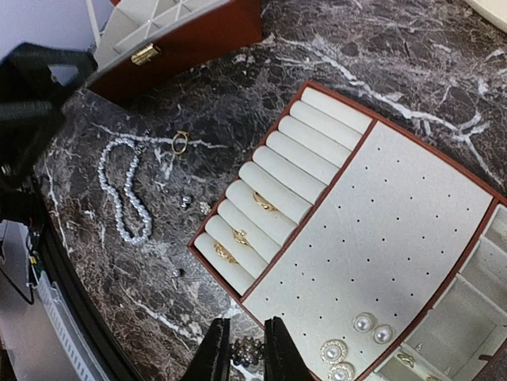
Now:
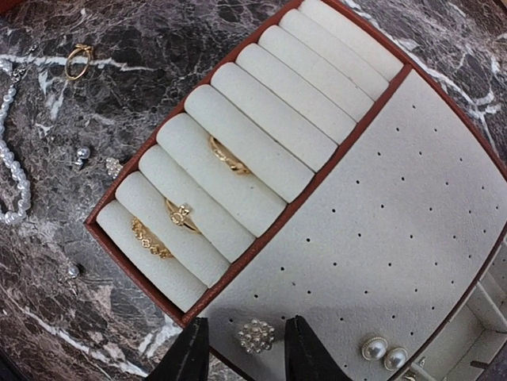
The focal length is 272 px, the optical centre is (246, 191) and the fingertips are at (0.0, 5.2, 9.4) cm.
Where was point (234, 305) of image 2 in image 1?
[268, 288]
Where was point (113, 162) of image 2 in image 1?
[204, 204]
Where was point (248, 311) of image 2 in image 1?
[276, 292]
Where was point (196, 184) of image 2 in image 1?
[248, 218]
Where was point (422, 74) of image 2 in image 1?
[388, 122]
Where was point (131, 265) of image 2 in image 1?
[212, 268]
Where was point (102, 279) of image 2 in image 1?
[194, 277]
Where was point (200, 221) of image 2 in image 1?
[251, 239]
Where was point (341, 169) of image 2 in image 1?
[328, 200]
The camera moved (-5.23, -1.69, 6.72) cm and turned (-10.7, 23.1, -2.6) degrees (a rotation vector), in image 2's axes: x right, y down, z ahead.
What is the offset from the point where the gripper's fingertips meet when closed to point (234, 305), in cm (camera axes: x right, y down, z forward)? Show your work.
Same point in image 1: (268, 288)
Lens distortion: small
Corrected for the turn = (268, 288) rotated by (10.7, -23.1, 2.6) degrees = (153, 235)
Parallax in x = 153 − 234 = -81 px
Pixels from centre = 153 − 246 = -93 px
Depth = (focal length × move right − pixels from centre × move ahead) ÷ parallax = (272 × (-5.23) − (-93) × 6.72) ÷ (-81) = (-1422.56 − (-624.96)) ÷ (-81) = -797.6 ÷ (-81) = 9.8 cm
Right of the camera ≈ -0.5 cm
Down from the camera ≈ 4.4 cm
Offset = (right, down, depth) − fingertips = (-0.5, 4.4, 9.8) − (0.0, 5.2, 9.4) = (-0.5, -0.8, 0.4) cm
Between the fingers? maybe
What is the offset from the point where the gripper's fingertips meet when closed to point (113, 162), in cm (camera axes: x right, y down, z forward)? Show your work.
Same point in image 1: (204, 204)
Lens distortion: too large to triangulate
Depth ≈ 11.8 cm
Right of the camera ≈ -6.3 cm
Down from the camera ≈ -1.3 cm
Offset = (right, down, depth) − fingertips = (-6.3, -1.3, 11.8) − (0.0, 5.2, 9.4) = (-6.3, -6.5, 2.4) cm
Between the fingers? no
